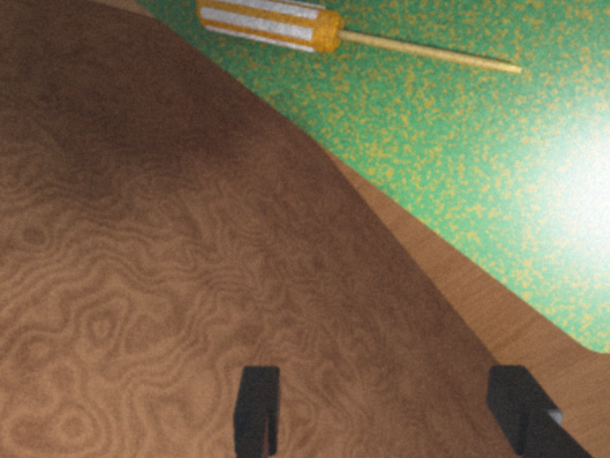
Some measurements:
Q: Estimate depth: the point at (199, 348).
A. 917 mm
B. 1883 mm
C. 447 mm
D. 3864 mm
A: C
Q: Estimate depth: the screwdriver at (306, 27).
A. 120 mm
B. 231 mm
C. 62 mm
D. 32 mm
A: B
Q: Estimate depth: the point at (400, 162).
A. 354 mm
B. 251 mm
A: B
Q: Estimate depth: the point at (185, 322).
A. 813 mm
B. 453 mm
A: B
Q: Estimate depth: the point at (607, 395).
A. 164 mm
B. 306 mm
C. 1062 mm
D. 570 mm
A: C
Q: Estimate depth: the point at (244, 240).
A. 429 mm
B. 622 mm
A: B
